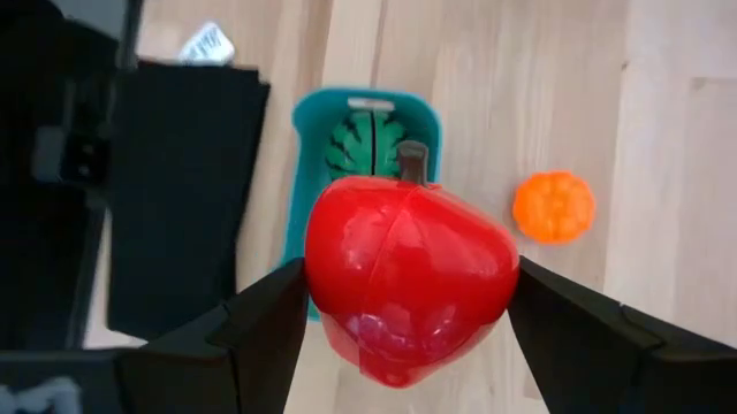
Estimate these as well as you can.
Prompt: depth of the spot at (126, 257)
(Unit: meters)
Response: 0.313

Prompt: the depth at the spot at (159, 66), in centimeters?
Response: 31.5

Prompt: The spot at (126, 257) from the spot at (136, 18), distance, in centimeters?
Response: 22.2

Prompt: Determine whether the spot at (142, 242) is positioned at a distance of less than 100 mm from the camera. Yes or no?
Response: No

